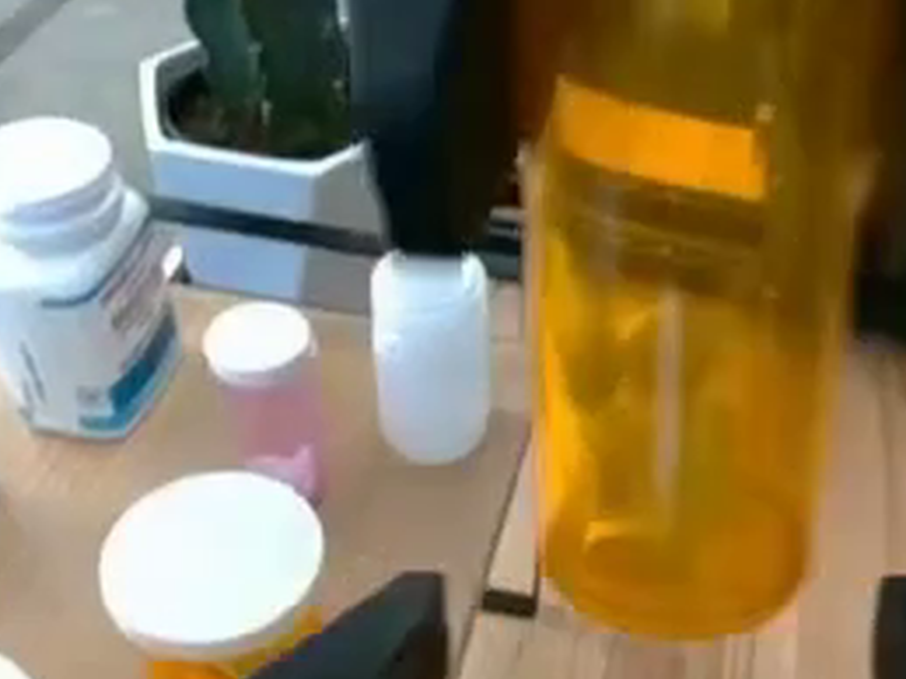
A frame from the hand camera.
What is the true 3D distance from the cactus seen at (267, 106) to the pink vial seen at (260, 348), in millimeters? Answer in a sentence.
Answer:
The real-world distance between the cactus seen at (267, 106) and the pink vial seen at (260, 348) is approximately 242 millimeters.
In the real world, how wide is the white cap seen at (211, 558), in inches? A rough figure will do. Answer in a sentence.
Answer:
In reality, the white cap seen at (211, 558) is 2 inches wide.
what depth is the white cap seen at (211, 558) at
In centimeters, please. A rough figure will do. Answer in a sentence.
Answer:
The white cap seen at (211, 558) sits 24 centimeters from the camera.
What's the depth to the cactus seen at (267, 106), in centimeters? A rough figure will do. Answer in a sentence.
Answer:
The range from the camera to the cactus seen at (267, 106) is 50 centimeters.
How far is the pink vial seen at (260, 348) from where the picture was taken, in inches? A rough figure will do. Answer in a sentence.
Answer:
From the viewpoint of this photo, the pink vial seen at (260, 348) is 12 inches away.
